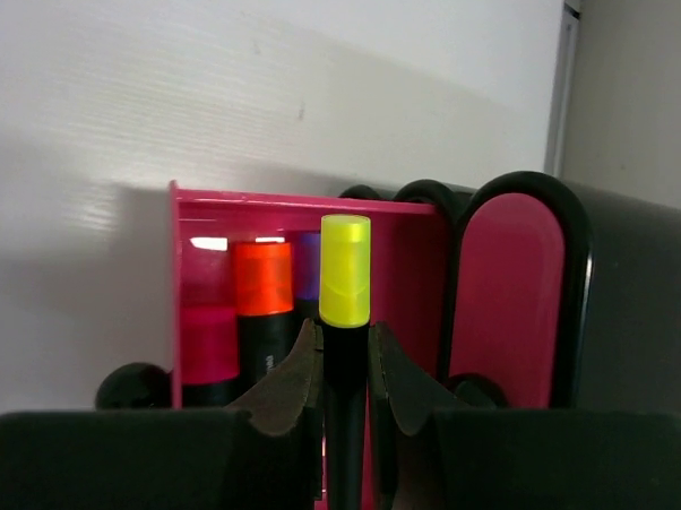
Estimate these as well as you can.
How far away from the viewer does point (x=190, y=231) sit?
approx. 7.6 in
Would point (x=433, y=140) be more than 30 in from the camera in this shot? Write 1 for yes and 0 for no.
0
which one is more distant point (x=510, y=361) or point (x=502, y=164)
point (x=502, y=164)
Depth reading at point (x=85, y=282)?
approx. 9.2 in
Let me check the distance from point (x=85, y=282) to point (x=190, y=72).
approx. 5.0 in
